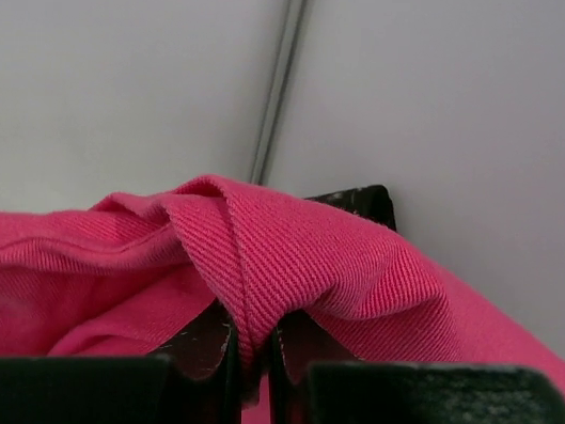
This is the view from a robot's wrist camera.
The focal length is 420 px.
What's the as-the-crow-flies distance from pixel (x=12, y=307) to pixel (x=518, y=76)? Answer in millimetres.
378 millimetres

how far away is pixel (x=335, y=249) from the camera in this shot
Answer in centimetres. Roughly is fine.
11 centimetres

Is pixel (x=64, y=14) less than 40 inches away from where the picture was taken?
Yes

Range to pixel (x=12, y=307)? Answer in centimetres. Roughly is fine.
15 centimetres

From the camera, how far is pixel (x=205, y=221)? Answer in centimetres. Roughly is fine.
11 centimetres

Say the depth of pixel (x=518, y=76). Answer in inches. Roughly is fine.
14 inches

